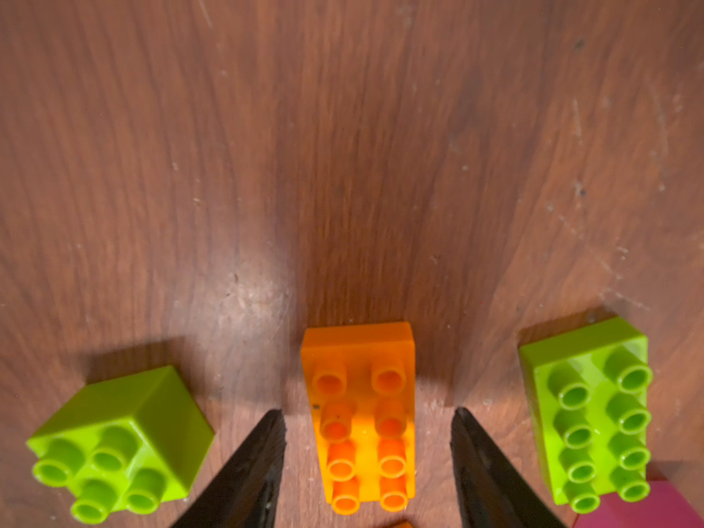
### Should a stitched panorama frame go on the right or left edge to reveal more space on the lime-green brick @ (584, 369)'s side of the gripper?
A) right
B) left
A

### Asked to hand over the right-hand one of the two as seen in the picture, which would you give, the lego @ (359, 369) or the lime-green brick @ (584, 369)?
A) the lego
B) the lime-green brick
B

